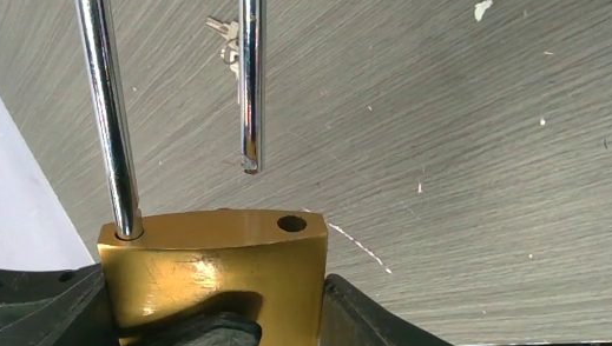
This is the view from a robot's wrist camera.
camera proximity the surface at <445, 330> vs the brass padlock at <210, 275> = the brass padlock at <210, 275>
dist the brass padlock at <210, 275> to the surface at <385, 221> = 24.2 centimetres
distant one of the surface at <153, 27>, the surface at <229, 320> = the surface at <153, 27>
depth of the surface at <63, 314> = 9.9 centimetres
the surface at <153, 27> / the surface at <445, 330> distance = 32.0 centimetres
